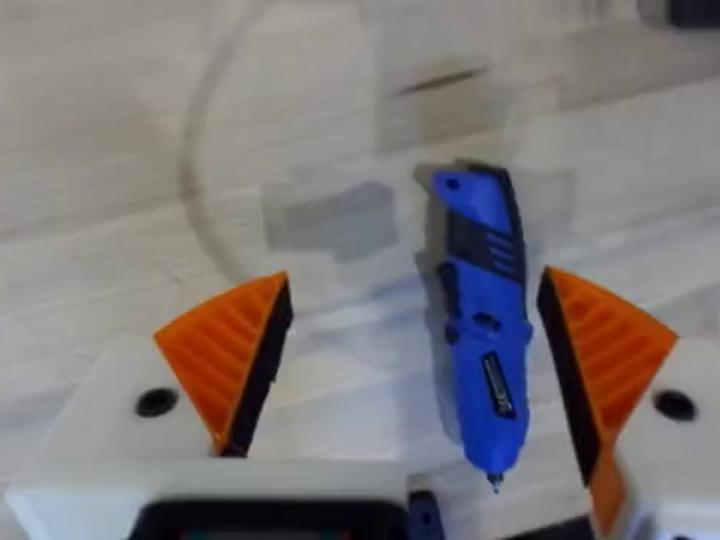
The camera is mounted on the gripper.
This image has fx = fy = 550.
- dist the blue screwdriver at x=486, y=345 to point x=407, y=228: 0.085 m
- distance point x=648, y=128 to point x=587, y=506: 0.286 m
- point x=587, y=506 depth value: 0.417 m
